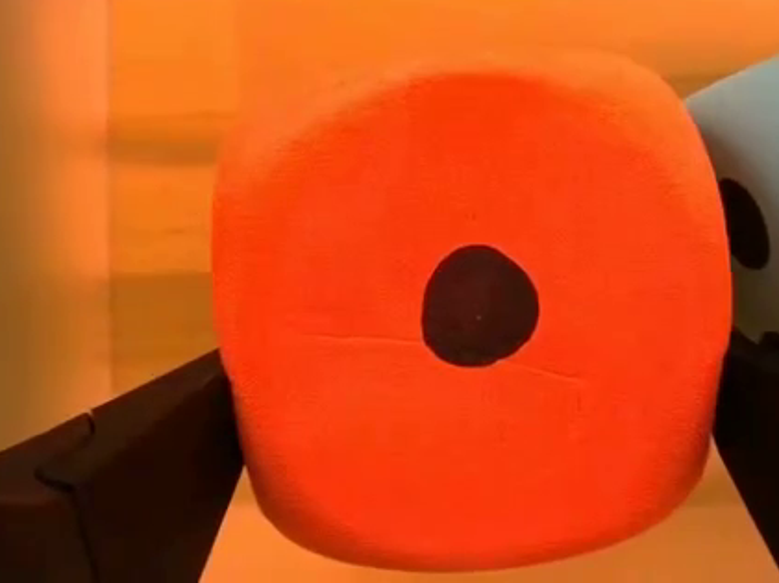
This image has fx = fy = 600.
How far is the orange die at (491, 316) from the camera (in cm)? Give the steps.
Actual size ≈ 7.4 cm
Endpoints: (219, 329), (729, 305)
Apparent size = √((729 − 219)² + (329 − 305)²) = 511 px
Depth = focal length × actual size / apparent size = 600 × 7.4 / 511 = 8.7 cm
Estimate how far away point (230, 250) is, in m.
0.08
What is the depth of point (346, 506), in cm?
8.6
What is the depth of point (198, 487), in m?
0.08
